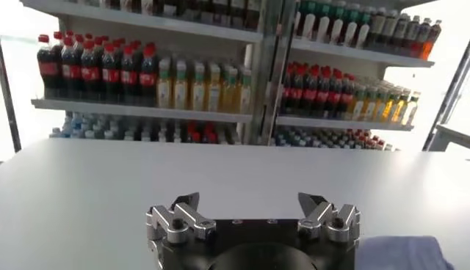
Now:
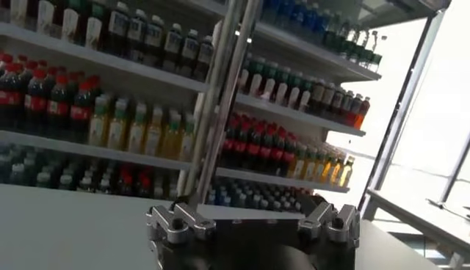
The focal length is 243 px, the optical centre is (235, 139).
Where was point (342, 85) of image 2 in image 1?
[405, 11]
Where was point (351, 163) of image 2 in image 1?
[416, 99]
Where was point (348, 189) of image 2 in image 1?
[412, 127]
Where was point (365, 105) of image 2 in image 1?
[435, 30]
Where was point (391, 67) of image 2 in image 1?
out of view
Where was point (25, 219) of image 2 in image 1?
[153, 164]
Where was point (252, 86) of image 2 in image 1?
[305, 28]
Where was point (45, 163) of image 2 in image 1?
[126, 128]
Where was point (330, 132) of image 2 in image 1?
[389, 68]
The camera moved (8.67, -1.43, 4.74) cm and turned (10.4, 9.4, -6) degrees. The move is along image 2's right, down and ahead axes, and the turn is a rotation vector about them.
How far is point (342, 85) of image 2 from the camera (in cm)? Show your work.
Match in image 1: (405, 11)
Lens distortion: small
Without the rotation = (405, 11) rotated by (-10.4, -9.4, 6) degrees = (351, 85)
Parallax in x = 351 − 342 = 9 px, too small to triangulate
Depth ≈ 171.9 cm
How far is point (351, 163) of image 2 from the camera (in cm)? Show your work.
Match in image 1: (416, 99)
Lens distortion: small
Without the rotation = (416, 99) rotated by (-10.4, -9.4, 6) degrees = (360, 160)
Parallax in x = 360 − 351 = 9 px, too small to triangulate
Depth ≈ 143.6 cm
